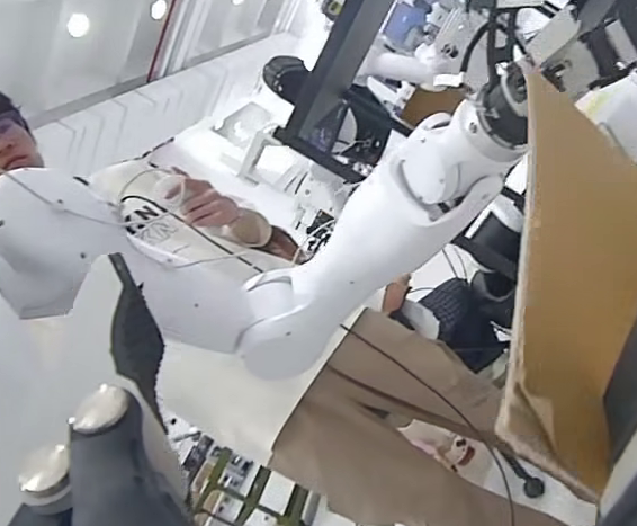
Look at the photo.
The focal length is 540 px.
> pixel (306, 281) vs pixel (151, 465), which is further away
pixel (306, 281)
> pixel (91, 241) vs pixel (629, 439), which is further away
pixel (91, 241)
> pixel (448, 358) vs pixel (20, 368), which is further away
pixel (448, 358)
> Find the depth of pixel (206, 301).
about 65.2 cm
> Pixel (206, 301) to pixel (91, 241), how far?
about 13.8 cm
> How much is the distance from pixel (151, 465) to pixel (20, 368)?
about 38.6 cm
